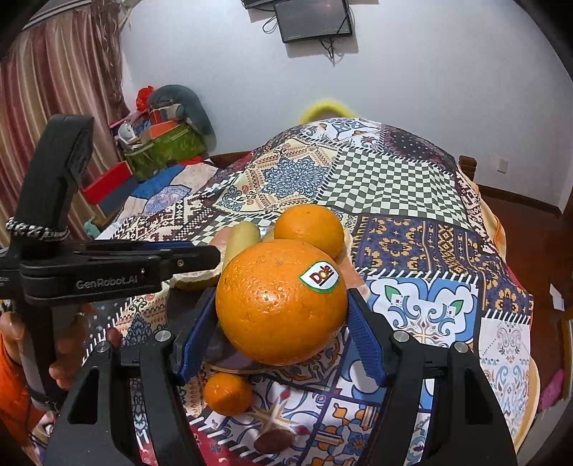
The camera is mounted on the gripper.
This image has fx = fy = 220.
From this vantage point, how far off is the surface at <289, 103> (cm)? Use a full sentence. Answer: The camera sees the surface at <289, 103> at a depth of 121.7 centimeters.
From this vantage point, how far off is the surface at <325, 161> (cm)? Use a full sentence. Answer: The camera sees the surface at <325, 161> at a depth of 43.1 centimeters.
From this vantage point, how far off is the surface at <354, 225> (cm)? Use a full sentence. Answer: The camera sees the surface at <354, 225> at a depth of 30.3 centimeters.
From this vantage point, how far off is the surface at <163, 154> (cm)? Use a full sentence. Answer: The camera sees the surface at <163, 154> at a depth of 128.8 centimeters.
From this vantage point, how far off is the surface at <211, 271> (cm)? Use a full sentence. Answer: The camera sees the surface at <211, 271> at a depth of 23.0 centimeters.
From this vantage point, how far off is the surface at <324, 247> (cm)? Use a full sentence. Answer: The camera sees the surface at <324, 247> at a depth of 18.4 centimeters.
